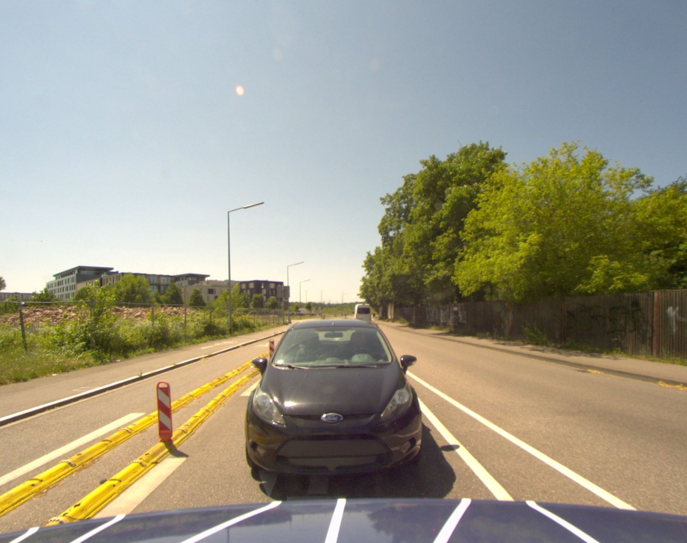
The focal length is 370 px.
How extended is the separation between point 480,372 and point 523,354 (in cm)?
446

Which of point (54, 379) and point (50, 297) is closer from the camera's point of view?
point (54, 379)

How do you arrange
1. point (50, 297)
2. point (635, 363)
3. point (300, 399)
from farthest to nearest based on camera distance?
point (50, 297) → point (635, 363) → point (300, 399)

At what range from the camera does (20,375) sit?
27.6ft

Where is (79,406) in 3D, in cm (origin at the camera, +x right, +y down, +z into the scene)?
(-501, 255, 672)

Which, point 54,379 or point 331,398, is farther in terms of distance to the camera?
point 54,379

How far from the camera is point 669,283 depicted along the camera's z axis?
42.1 m

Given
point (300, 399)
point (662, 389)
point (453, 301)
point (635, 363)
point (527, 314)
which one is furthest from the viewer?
point (453, 301)

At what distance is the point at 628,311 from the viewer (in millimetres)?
11830

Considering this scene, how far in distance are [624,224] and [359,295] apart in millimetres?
54157

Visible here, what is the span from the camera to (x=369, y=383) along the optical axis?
360 cm

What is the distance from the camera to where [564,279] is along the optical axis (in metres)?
13.6

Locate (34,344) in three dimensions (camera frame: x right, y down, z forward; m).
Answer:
(-10.73, 2.57, 12.55)

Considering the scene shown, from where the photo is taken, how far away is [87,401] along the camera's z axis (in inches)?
275

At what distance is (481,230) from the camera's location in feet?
65.0

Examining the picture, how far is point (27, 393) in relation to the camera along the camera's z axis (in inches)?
300

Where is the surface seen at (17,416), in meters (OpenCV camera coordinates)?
(-5.42, 2.42, 5.86)

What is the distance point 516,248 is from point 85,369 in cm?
1561

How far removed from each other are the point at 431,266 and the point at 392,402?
22.6 m

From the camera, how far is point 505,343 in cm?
1740

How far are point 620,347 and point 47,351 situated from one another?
19098mm

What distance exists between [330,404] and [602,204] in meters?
17.2

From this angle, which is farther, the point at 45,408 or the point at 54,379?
the point at 54,379
